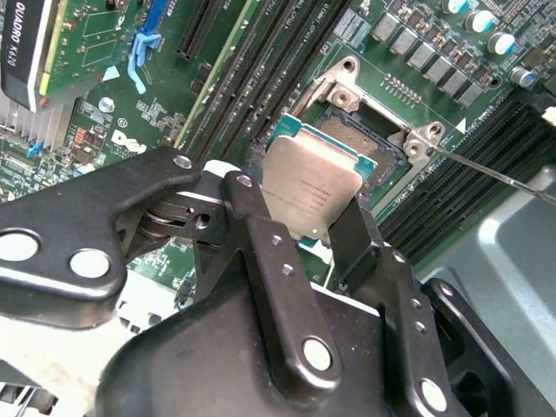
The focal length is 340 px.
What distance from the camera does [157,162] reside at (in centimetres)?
9.8

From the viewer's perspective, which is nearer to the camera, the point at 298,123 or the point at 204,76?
the point at 298,123

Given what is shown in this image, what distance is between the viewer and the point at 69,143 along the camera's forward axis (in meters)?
0.190

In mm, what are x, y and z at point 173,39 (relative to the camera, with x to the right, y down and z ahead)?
(-48, -78, 158)

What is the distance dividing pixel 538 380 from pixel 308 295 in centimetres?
12.9

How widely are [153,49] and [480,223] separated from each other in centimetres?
20.2

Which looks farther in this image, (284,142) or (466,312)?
(284,142)

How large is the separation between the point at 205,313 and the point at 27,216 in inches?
1.49

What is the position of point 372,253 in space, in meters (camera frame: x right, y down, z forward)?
(0.034, 0.016, 0.121)

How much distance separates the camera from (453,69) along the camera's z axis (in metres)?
0.155

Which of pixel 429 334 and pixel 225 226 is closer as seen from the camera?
pixel 429 334

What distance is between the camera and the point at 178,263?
0.235 metres

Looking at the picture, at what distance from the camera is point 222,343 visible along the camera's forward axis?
63mm

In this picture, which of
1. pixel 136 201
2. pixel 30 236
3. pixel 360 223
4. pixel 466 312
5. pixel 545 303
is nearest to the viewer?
pixel 30 236

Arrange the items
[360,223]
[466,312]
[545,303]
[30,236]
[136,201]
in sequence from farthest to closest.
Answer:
[545,303] > [360,223] > [466,312] > [136,201] > [30,236]

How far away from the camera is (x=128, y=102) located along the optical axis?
0.576 feet

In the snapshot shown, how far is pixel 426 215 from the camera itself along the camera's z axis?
0.199 meters

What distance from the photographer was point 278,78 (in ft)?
0.535

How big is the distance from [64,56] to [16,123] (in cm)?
9.7

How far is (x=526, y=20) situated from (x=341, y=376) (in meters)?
0.169

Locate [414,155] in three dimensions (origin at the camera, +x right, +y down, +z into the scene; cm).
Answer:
(7.0, -2.6, 17.5)

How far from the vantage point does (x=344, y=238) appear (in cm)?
13.9

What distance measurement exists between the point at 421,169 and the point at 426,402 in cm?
14.4
